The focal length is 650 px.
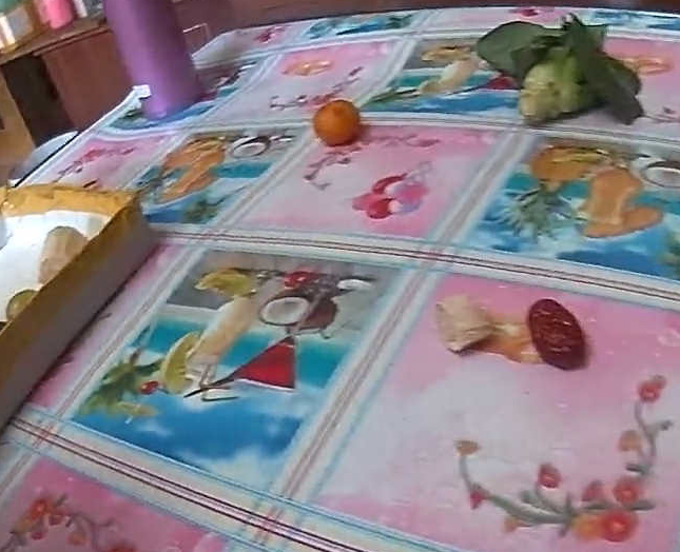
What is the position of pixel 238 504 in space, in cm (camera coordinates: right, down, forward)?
(-3.9, 8.1, 22.4)

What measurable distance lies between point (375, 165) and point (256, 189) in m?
0.078

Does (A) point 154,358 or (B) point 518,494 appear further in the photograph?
(A) point 154,358

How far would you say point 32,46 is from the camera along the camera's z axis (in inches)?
67.39

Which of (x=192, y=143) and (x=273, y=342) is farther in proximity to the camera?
(x=192, y=143)

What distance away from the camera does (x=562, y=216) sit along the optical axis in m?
0.309

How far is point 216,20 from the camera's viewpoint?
154.3cm

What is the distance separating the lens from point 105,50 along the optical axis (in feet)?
5.157

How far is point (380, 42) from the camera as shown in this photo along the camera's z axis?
0.565 m

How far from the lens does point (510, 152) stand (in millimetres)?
374

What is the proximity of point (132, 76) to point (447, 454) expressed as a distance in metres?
0.513

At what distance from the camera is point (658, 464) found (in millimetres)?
189

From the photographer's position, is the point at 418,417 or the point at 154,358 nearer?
the point at 418,417

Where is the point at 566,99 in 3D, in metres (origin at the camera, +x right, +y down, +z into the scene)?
(0.136, -0.116, 0.382)

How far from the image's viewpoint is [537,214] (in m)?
0.316

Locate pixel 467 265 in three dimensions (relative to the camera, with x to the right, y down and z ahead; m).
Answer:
(0.058, -0.005, 0.294)

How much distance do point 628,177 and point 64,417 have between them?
12.44 inches

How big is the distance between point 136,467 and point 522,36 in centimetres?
37.6

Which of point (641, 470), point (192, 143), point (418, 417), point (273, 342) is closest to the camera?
point (641, 470)

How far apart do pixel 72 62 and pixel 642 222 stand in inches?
68.75

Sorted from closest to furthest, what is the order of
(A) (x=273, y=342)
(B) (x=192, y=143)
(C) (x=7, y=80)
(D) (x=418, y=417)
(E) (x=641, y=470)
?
1. (E) (x=641, y=470)
2. (D) (x=418, y=417)
3. (A) (x=273, y=342)
4. (B) (x=192, y=143)
5. (C) (x=7, y=80)

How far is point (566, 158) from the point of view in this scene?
14.02 inches

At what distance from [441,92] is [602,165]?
0.165m
